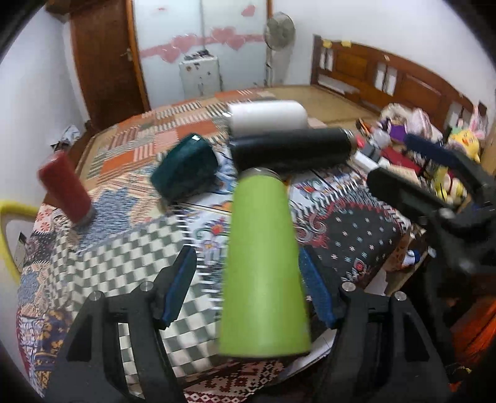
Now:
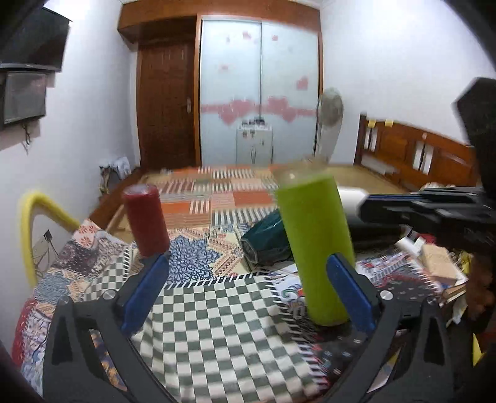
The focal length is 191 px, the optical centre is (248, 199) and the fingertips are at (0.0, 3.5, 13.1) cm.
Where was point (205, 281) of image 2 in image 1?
[123, 232]
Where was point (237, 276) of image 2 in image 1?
[151, 221]
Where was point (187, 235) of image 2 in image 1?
[112, 187]
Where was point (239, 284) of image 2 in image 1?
[152, 230]
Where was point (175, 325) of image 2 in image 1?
[100, 287]
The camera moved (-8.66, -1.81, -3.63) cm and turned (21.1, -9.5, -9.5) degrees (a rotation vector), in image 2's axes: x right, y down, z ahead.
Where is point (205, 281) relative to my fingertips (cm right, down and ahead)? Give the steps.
In image 1: (123, 232)
Lens distortion: too large to triangulate
Estimated depth ≈ 25.5 cm
Right of the camera ≈ -6.2 cm
Down from the camera ≈ 11.9 cm
From the fingertips = (right, down, depth) - fingertips = (-6.2, 11.9, 25.5) - (0.0, 3.5, 13.1) = (-6.2, 8.4, 12.4) cm
If I closed now, would that point be between the fingertips? no
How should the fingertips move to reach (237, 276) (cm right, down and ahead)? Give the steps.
In image 1: (151, 221)
Lens distortion: too large to triangulate
Estimated depth ≈ 26.4 cm
Right of the camera ≈ -1.6 cm
Down from the camera ≈ 11.4 cm
From the fingertips = (right, down, depth) - fingertips = (-1.6, 11.4, 26.4) - (0.0, 3.5, 13.1) = (-1.6, 7.9, 13.3) cm
If I closed now, would that point be between the fingertips? no
